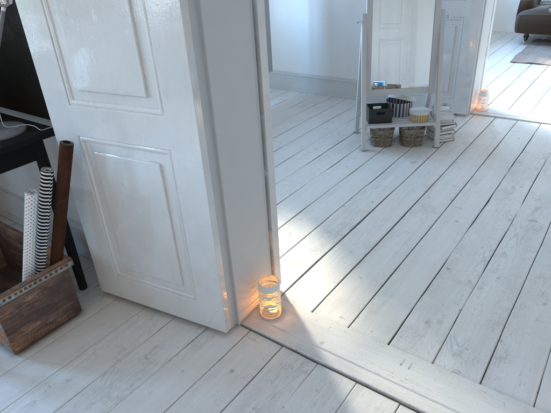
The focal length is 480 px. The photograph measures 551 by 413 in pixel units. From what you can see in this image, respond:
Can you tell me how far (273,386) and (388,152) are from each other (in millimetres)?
2169

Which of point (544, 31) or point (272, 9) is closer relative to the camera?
point (272, 9)

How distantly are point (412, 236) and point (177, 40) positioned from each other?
1583 mm

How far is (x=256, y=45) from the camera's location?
1606 millimetres

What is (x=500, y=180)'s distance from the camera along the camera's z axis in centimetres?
291

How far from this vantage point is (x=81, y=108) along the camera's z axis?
165cm

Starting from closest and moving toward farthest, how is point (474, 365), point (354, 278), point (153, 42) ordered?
point (153, 42) < point (474, 365) < point (354, 278)

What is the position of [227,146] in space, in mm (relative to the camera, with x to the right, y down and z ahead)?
(-159, -229, 1590)

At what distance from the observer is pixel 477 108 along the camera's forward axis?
159 inches

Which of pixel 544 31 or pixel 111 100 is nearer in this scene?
pixel 111 100

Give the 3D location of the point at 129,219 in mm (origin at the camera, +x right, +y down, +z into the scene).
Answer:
(-555, 17, 1813)

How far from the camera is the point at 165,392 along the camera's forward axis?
5.44 ft

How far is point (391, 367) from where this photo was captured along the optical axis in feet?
5.53

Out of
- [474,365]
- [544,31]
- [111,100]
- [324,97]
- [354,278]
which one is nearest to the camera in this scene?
[111,100]

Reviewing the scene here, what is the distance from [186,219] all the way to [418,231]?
1.33m

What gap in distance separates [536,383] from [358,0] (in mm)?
3530

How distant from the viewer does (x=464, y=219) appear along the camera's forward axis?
2555 millimetres

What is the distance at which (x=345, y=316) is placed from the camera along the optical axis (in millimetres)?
1946

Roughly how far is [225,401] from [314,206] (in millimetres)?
1396

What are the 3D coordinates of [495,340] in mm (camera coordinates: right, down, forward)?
(824, 469, 1784)

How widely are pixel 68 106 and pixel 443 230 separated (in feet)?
6.04

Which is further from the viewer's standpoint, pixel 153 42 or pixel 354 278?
pixel 354 278

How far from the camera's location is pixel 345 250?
7.74 feet
